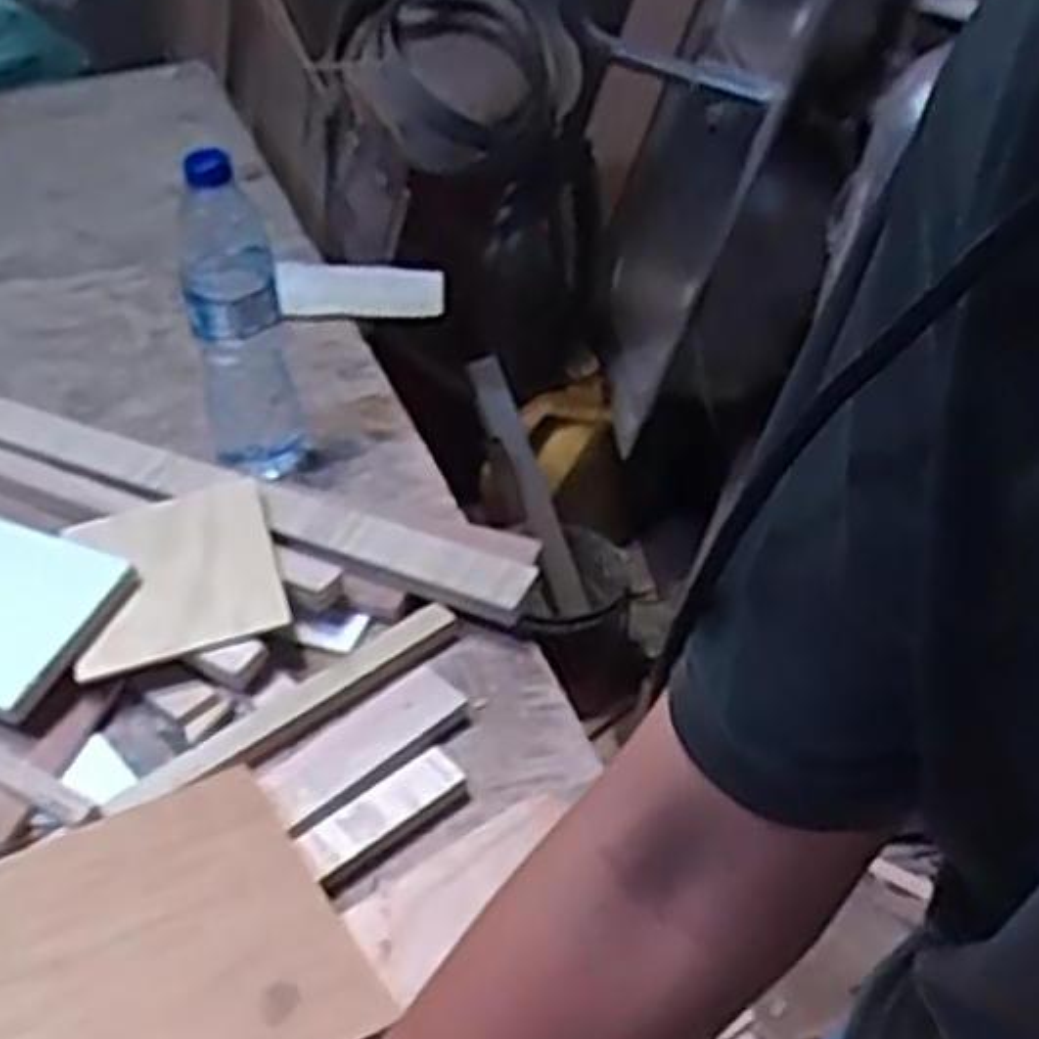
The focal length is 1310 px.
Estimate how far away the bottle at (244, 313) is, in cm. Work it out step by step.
Edges: (204, 146), (267, 479)
Actual size ≈ 23.4 cm
Size in the image = sqrt((267 - 204)^2 + (479 - 146)^2) = 339 px
Depth = focal length * actual size / size in the image = 1310 * 23.4 / 339 = 90.4 cm
